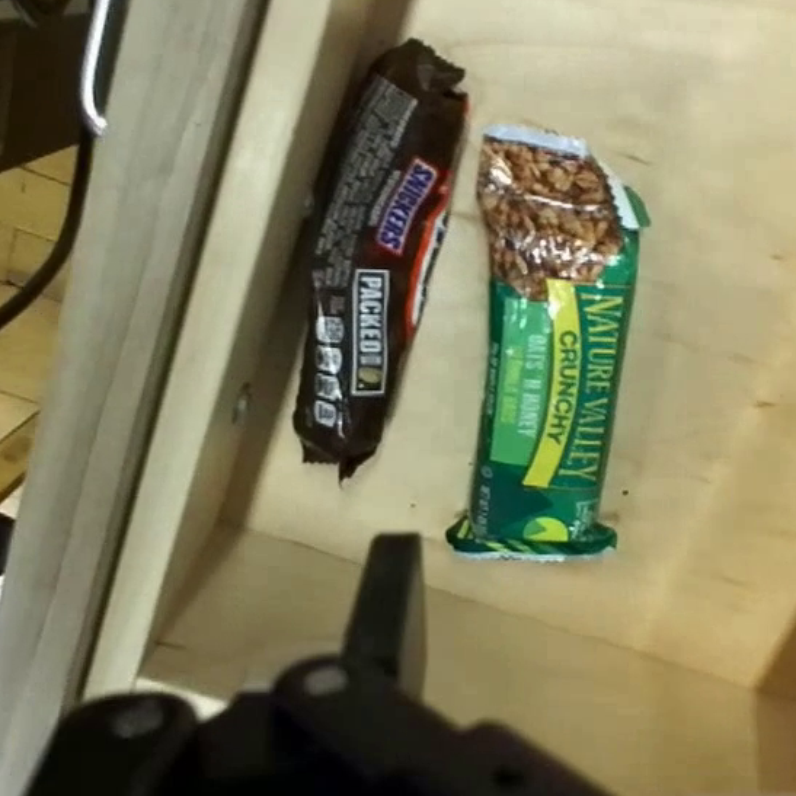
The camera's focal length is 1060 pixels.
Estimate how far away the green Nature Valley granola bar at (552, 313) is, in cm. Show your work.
Real size ~ 13.2 cm
Opposite edges: (532, 557), (567, 136)
Size in the image = sqrt((567 - 532)**2 + (557 - 136)**2) = 422 px
Depth = focal length * real size / size in the image = 1060 * 13.2 / 422 = 33.2 cm
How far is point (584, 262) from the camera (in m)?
0.304
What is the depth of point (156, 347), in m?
0.226
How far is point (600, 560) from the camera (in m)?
0.370
